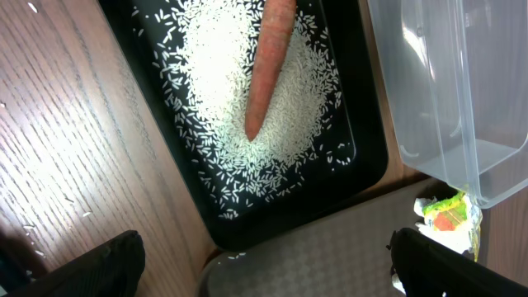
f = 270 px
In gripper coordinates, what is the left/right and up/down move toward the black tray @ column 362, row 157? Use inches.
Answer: Go 4.2 inches right and 2.6 inches down.
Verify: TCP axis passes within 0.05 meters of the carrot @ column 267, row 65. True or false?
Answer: true
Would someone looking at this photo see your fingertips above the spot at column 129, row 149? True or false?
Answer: False.
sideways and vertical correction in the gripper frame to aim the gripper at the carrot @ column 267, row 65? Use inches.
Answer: Move 0.1 inches right and 1.4 inches up.
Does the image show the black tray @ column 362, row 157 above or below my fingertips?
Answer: The black tray @ column 362, row 157 appears above the fingertips in the image.
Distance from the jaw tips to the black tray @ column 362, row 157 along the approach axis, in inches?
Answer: Approximately 7.5 inches.
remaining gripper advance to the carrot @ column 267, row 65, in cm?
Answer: Approx. 16.6 centimeters.
